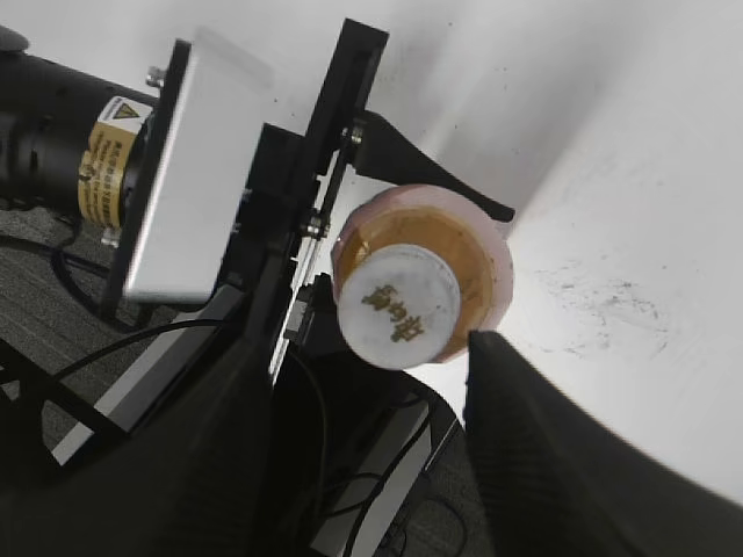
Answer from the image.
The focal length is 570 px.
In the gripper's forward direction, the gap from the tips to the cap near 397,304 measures 2.3 cm.
